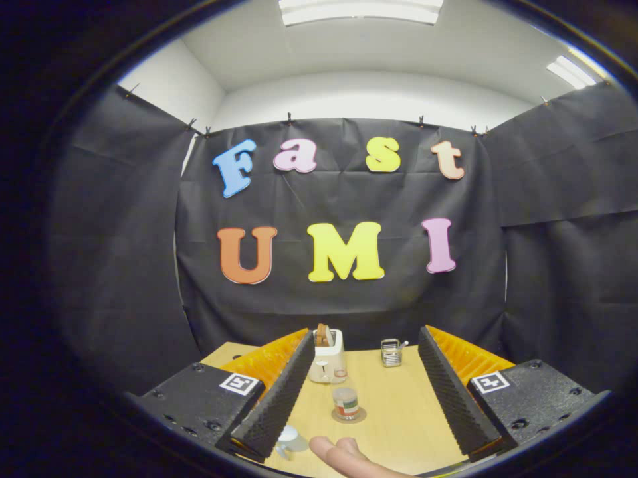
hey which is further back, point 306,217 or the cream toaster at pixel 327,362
Point 306,217
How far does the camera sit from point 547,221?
0.576 meters
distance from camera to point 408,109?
1.129 meters
